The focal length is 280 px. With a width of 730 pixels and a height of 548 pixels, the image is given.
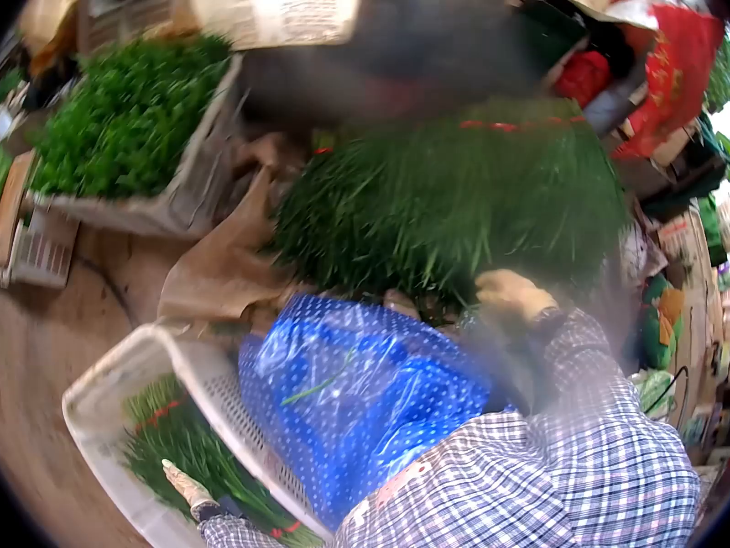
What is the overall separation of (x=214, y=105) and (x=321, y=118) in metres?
0.359

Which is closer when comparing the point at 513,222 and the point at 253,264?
the point at 513,222

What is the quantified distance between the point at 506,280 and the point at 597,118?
0.600 meters

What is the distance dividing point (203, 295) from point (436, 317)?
2.107 ft

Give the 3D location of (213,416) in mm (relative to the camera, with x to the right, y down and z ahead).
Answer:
(-241, 228, 356)

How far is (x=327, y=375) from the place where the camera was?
0.367 meters

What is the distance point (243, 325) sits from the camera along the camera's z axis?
71.6 cm

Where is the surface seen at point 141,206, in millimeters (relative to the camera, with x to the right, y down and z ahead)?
(-428, -121, 396)

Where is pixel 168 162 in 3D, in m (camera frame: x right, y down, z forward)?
(-0.343, -0.186, 0.368)

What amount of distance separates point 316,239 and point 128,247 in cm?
66.6

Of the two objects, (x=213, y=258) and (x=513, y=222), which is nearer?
(x=513, y=222)

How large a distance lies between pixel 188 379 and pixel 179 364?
0.028 metres

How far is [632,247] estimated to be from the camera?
38.75 inches

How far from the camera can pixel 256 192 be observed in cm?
65.4

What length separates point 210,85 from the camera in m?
0.405

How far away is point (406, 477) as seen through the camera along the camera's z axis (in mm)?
211

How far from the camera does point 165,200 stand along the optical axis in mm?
399

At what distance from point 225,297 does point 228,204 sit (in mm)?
247

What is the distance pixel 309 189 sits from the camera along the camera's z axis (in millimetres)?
748

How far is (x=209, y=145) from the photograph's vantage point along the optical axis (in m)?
0.499
